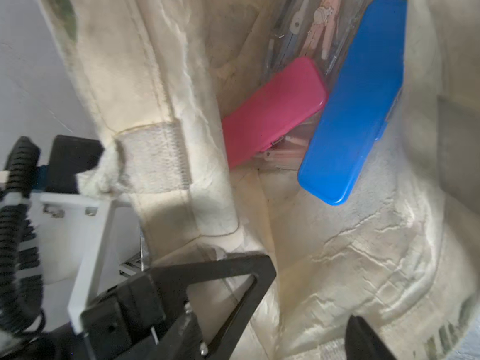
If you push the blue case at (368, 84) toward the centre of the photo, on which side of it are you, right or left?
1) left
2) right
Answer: 2)
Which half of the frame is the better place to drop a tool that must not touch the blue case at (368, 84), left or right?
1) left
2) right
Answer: 1)
